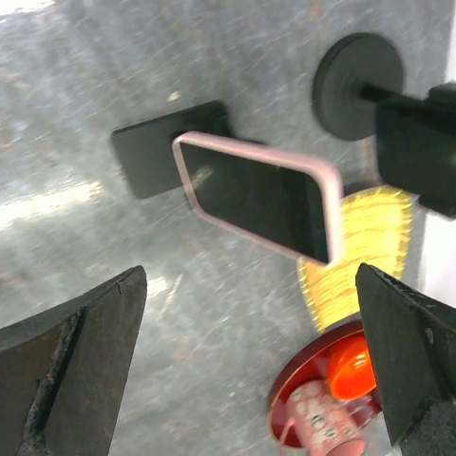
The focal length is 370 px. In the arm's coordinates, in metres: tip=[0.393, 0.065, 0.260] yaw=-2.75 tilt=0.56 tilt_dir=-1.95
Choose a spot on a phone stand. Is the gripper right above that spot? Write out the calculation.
Phone stand: at (142, 144)
Going straight down, the gripper lands at: (151, 138)
Gap right in the picture ≈ -0.008 m
Gap up in the picture ≈ -0.006 m
Picture right, in the arm's axes = (cos(yaw), sin(yaw)) = (cos(-2.75), sin(-2.75)) = (-0.924, -0.382)
Picture up, in the arm's axes = (-sin(yaw), cos(yaw)) = (0.382, -0.924)
Move = gap right * picture right + gap up * picture up = -0.008 * (-0.924, -0.382) + (-0.006) * (0.382, -0.924) = (0.005, 0.009) m
Goal = tip + move = (0.393, 0.065) + (0.005, 0.009) = (0.398, 0.074) m
Distance to move = sqrt(0.005^2 + 0.009^2) = 0.010 m
Lined up (within 0.02 m)? 0.010 < 0.02, so yes
